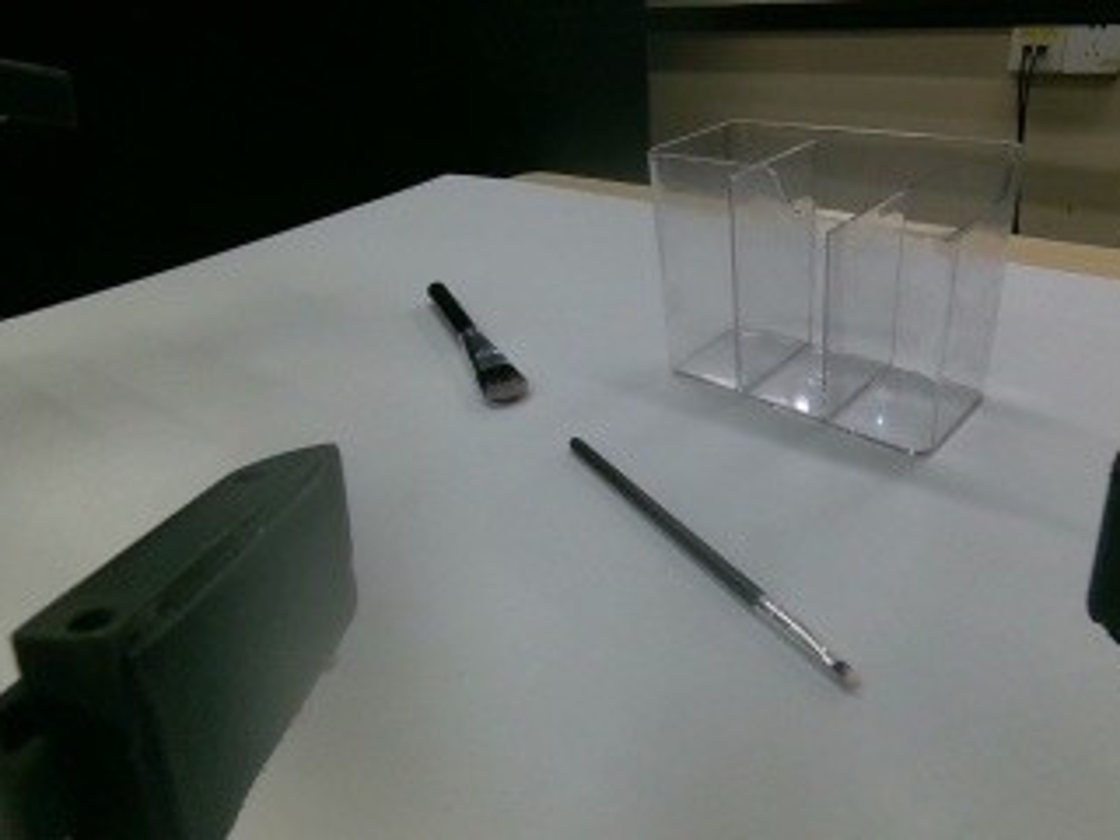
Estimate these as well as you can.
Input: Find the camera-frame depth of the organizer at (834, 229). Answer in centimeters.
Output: 25.3 cm
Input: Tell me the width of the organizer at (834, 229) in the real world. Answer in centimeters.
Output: 13.1 cm
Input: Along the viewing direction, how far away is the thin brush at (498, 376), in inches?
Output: 13.6 in
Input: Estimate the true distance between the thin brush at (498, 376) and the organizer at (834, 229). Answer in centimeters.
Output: 16.6 cm
